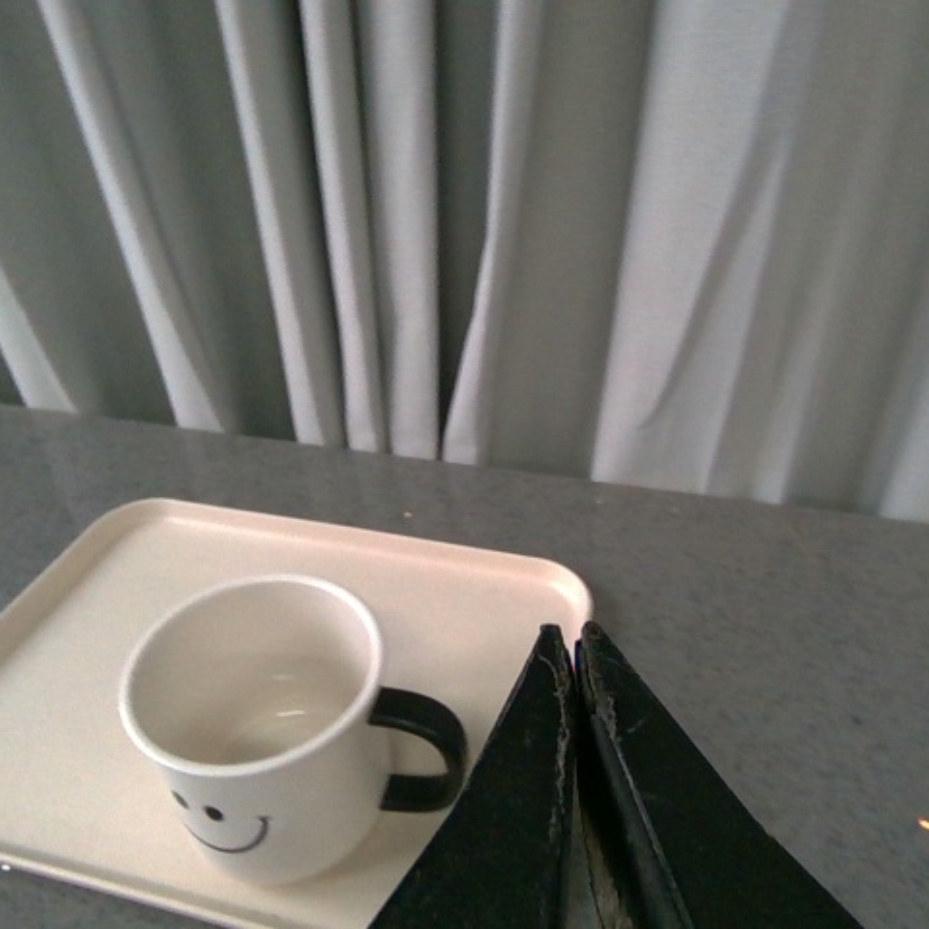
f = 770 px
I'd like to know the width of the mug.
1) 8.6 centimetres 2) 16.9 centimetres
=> 1
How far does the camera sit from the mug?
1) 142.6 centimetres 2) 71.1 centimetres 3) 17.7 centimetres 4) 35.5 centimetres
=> 4
